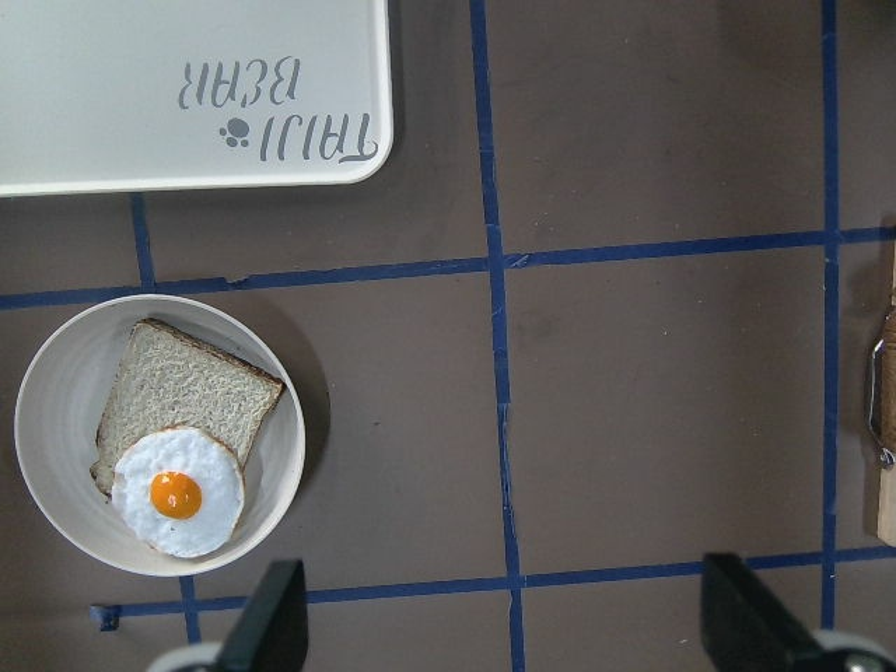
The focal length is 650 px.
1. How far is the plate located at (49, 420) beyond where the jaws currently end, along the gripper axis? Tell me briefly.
Around 291 millimetres forward.
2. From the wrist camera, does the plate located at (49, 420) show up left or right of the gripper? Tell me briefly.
Left!
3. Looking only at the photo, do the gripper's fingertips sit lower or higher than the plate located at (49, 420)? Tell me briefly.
In the photo, the gripper's fingertips appear lower than the plate located at (49, 420).
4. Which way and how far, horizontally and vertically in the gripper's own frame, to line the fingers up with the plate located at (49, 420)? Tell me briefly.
The gripper should go 293 millimetres left and 34 millimetres down.
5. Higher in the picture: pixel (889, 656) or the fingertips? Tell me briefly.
The fingertips are higher in the picture.
